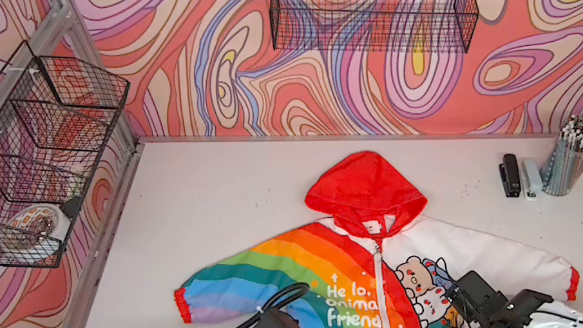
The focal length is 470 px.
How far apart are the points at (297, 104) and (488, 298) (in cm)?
68.9
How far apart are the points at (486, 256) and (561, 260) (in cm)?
15.3
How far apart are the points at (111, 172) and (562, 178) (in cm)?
108.3
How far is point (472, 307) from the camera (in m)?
0.714
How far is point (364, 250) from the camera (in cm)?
100.5
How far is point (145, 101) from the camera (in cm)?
117.0
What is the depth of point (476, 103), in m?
1.185
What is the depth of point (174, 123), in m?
1.227
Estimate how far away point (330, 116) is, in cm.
122.2
